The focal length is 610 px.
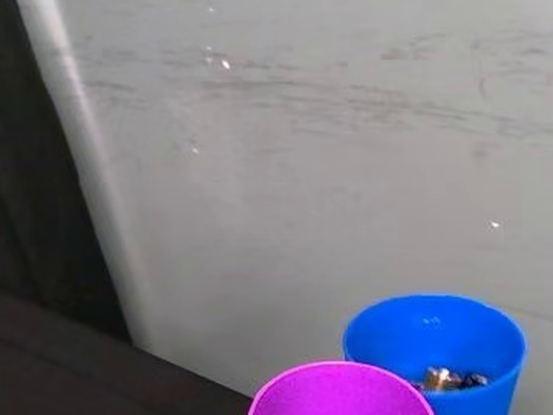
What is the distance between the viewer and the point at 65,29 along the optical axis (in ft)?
2.862

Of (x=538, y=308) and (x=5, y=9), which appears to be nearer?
(x=538, y=308)

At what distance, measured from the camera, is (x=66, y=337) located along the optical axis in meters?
0.558

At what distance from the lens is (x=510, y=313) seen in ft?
1.897

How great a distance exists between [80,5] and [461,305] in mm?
751

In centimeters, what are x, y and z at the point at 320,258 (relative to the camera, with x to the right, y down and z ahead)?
(5.4, 6.1, 72.2)

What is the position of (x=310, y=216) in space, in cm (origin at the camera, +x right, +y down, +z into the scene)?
(4.0, 1.2, 70.6)

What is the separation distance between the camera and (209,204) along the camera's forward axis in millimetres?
822

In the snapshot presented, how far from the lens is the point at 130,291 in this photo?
1054 mm

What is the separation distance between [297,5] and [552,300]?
371mm

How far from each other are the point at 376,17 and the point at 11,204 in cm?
54.1

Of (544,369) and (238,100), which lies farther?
(238,100)

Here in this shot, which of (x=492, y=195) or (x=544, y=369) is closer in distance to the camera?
(x=492, y=195)

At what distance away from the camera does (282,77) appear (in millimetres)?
651

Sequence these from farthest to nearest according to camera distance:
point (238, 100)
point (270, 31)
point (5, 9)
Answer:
point (5, 9) → point (238, 100) → point (270, 31)

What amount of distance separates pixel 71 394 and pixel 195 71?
40.8cm

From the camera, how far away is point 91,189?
0.968 m

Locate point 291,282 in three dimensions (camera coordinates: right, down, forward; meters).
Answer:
(0.020, 0.098, 0.778)

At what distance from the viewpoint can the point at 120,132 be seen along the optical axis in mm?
887

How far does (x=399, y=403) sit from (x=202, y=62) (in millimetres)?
618

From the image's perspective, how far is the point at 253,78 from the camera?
0.678 meters

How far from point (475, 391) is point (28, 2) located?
0.850 m

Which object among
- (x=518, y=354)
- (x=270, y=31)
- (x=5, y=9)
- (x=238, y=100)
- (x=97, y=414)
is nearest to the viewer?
(x=518, y=354)
